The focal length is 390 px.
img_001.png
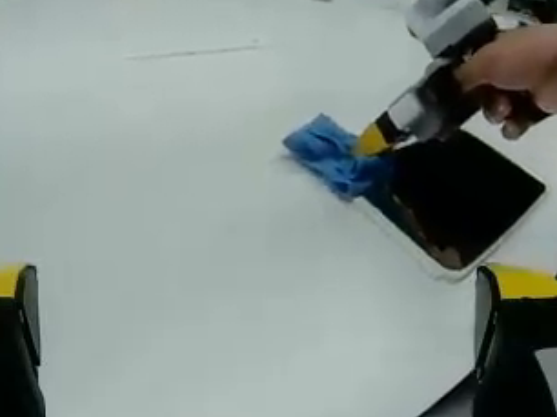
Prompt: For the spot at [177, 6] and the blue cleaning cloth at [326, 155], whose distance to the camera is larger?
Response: the spot at [177, 6]

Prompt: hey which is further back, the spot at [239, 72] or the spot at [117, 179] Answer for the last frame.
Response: the spot at [239, 72]

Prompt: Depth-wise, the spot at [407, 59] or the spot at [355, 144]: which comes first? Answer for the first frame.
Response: the spot at [355, 144]

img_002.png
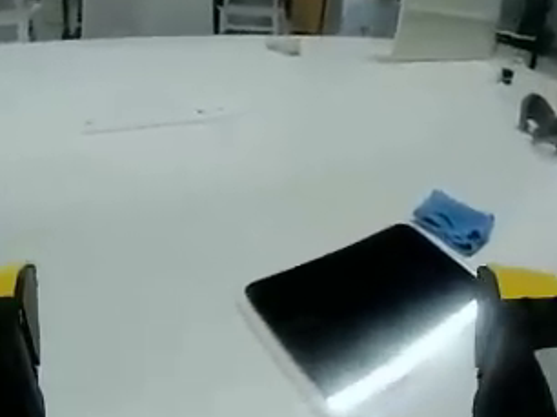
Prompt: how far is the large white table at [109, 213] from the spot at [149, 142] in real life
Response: about 19.1 cm

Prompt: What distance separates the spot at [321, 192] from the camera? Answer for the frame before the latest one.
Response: about 38.3 cm

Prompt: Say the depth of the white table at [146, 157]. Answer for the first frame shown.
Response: about 40.0 cm

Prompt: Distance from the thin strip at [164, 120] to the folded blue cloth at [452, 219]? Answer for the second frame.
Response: about 50.6 cm

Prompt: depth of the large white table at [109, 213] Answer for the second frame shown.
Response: about 44.1 cm

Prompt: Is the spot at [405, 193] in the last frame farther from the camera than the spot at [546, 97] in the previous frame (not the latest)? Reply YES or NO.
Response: YES

